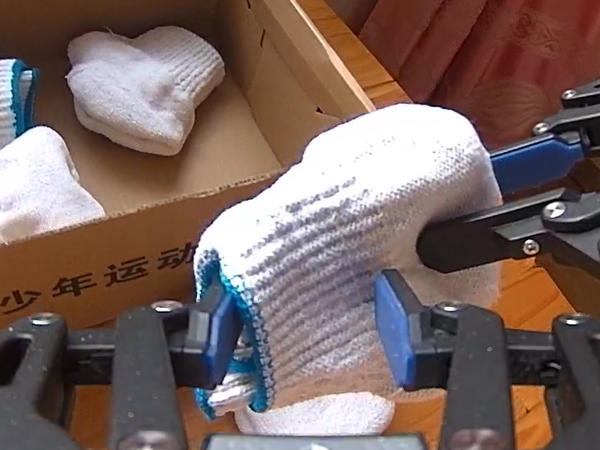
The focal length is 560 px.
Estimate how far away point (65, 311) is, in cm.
26.8
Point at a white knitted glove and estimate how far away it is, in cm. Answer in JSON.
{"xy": [301, 251], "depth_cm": 14.1}
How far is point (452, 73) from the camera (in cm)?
107.5
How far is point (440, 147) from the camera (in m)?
0.173
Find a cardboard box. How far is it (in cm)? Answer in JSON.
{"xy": [25, 0], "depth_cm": 34.8}
